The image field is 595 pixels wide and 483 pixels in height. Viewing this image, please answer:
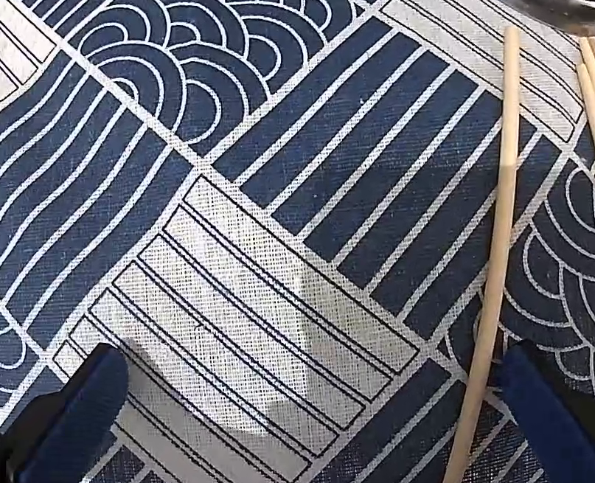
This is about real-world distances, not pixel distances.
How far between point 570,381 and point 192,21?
0.526 feet

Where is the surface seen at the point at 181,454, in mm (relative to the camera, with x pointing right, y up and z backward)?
(-32, -58, -111)

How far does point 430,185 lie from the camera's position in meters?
0.120

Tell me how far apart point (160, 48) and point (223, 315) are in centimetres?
8.5

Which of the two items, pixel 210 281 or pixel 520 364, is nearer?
pixel 520 364

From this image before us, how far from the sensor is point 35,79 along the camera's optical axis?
0.130m

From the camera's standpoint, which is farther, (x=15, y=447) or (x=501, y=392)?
(x=501, y=392)

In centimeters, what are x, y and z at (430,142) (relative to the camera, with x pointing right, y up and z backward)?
(3.7, 2.8, -12.2)

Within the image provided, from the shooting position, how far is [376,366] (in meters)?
0.113

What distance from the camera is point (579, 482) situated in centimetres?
6.6

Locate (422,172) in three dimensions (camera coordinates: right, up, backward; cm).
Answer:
(3.4, 1.9, -12.1)

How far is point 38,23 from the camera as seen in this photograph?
13.4 cm

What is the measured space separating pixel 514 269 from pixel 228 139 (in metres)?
0.088

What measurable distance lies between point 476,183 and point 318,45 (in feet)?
0.205

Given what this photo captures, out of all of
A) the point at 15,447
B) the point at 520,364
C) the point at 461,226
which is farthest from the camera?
the point at 461,226

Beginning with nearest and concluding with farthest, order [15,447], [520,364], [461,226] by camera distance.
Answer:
[15,447] < [520,364] < [461,226]

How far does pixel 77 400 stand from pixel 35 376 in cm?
4.5

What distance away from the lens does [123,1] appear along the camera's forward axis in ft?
0.438

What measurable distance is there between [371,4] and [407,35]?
0.016m

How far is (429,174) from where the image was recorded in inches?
4.74

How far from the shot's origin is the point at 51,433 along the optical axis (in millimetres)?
73

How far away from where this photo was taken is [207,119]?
0.125 m

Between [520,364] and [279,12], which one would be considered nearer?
[520,364]
